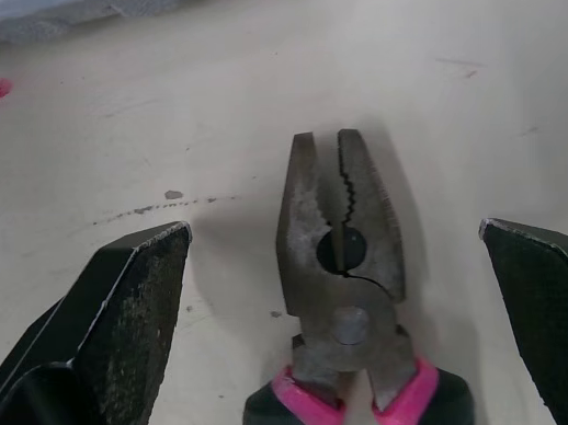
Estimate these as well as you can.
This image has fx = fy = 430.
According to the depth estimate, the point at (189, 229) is 10cm from the camera.
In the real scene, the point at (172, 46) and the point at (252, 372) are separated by 8cm, point to point.
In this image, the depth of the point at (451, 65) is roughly 11cm.
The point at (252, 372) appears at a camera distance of 11cm.
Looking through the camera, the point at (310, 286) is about 9cm away.
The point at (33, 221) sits 11cm from the camera.
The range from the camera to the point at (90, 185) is 11cm.
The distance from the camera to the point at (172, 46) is 10cm.
